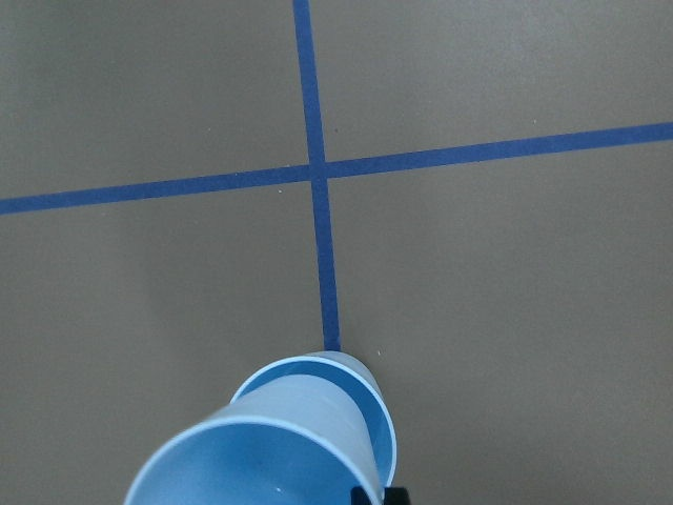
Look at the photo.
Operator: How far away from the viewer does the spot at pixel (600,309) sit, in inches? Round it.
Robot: Its depth is about 11 inches.
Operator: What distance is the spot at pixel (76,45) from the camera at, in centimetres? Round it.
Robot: I'd say 32 centimetres.
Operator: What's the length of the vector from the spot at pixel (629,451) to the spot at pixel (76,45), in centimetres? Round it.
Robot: ~42 centimetres
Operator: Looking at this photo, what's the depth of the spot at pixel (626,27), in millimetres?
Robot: Estimated at 278 millimetres.
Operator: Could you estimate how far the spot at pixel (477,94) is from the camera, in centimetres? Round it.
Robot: 29 centimetres from the camera.
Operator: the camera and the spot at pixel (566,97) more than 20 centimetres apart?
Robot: Yes
